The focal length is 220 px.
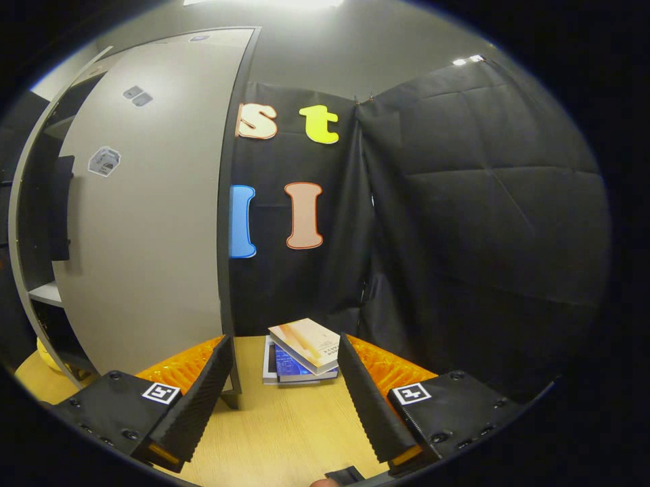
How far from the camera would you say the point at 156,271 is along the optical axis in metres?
0.213

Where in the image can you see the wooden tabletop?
(286,433)

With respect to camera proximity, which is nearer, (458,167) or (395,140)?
(458,167)

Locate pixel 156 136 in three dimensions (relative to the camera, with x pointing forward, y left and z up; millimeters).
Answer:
(181, 206, 161)

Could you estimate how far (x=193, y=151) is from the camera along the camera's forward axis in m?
0.226

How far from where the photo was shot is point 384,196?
0.905 metres

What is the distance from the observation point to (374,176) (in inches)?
37.46

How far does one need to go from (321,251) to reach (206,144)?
75.0 cm

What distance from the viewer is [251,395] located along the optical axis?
0.397m

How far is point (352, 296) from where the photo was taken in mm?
1005

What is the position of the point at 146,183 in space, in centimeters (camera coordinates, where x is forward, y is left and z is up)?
(18.7, 21.2, 8.7)

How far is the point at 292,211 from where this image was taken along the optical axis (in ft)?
2.888

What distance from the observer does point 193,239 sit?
245 millimetres

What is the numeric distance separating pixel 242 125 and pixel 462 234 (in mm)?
963

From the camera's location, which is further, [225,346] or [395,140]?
[395,140]

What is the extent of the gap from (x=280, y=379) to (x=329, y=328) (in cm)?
52.6

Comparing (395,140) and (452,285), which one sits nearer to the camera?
(452,285)

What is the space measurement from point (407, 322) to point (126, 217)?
0.920 meters

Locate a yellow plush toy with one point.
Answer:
(45, 353)
